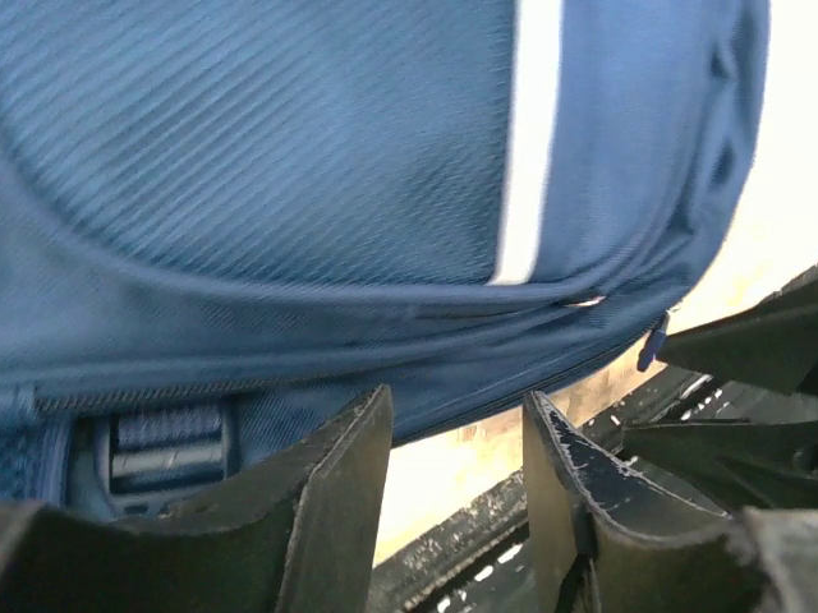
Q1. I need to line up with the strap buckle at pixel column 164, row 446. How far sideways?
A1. left: 8.0 cm

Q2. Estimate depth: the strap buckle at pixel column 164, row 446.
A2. 14.9 cm

